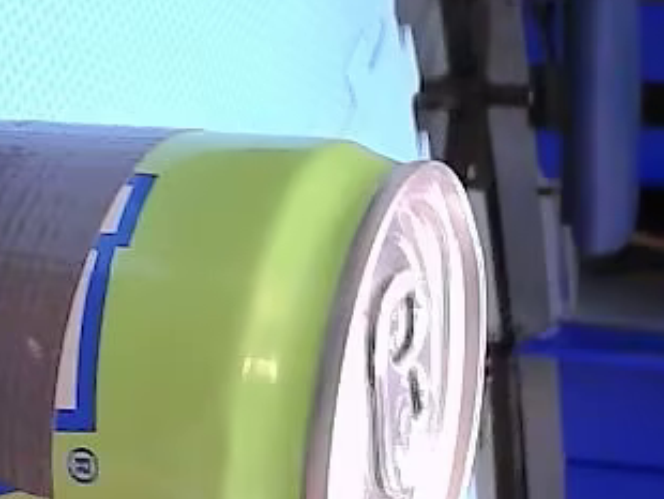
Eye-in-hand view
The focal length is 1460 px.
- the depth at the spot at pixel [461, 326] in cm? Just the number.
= 16.3
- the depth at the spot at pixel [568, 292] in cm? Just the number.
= 308.1
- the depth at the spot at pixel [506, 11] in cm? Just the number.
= 250.5
